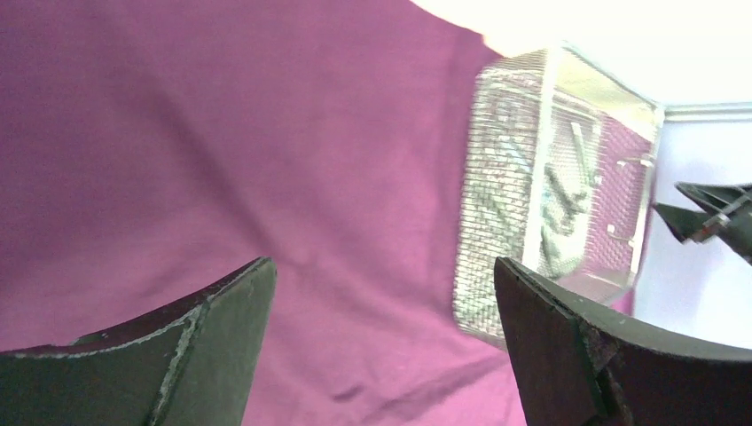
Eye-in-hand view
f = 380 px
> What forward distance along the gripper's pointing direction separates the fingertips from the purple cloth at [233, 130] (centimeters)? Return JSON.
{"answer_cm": 7.0}
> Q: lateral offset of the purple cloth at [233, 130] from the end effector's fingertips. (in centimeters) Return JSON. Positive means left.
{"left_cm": 7.3}
